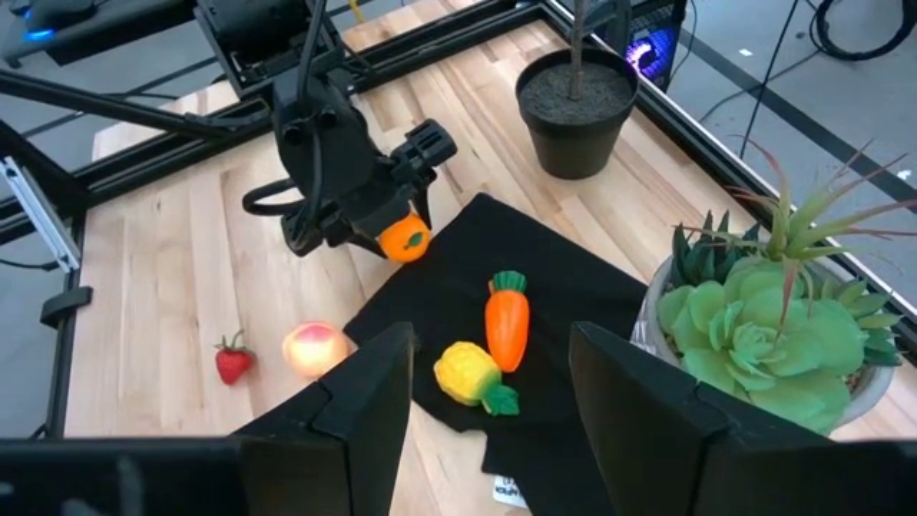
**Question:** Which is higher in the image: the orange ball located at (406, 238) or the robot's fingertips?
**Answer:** The orange ball located at (406, 238)

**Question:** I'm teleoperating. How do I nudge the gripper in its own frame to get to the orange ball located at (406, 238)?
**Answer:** 5.8 centimeters left, 8.0 centimeters down, 33.2 centimeters forward

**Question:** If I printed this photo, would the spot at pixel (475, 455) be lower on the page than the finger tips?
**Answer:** Yes

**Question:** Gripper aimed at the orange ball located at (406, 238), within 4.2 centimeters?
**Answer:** No

